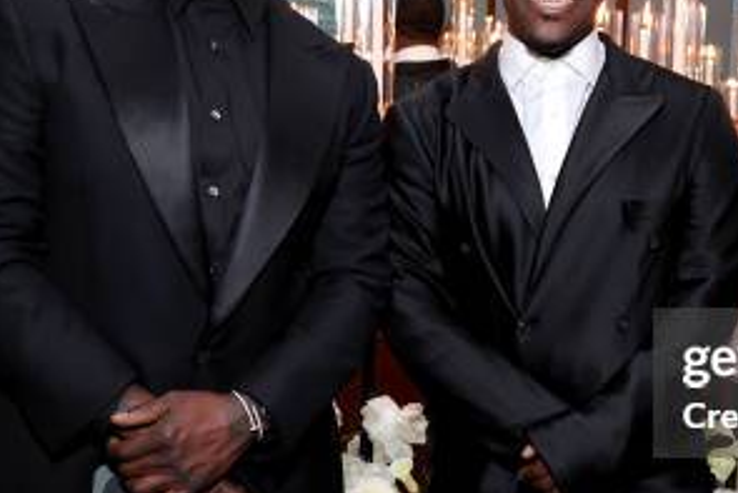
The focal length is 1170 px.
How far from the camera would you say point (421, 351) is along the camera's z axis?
5.74ft

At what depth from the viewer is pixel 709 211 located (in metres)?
1.75

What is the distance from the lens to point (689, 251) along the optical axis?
176 cm

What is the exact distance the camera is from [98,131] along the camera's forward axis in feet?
4.91

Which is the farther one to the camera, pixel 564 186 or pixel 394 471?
pixel 394 471

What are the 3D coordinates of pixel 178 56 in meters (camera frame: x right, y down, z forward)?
(-0.24, -0.25, 1.55)

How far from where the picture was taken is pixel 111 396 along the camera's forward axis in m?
1.44

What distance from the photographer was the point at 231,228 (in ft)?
5.03

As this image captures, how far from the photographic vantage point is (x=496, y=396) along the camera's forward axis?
1.69 meters

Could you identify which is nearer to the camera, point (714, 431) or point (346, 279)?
point (346, 279)

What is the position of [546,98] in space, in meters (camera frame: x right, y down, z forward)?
(0.28, -0.23, 1.82)

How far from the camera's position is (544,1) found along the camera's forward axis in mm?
1745

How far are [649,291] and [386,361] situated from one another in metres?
1.45

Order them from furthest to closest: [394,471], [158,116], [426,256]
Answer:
[394,471] > [426,256] > [158,116]

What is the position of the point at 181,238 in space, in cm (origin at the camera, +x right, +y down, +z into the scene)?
(-23, -1, 150)

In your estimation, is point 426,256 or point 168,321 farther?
point 426,256

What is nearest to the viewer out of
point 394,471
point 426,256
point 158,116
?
point 158,116

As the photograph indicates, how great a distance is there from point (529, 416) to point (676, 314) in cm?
28

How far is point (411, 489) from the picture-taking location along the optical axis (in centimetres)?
234

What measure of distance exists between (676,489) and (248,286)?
0.73 metres

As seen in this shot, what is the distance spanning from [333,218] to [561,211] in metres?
0.34

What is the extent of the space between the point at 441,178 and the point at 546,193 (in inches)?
6.5

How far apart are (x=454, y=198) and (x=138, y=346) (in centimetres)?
54
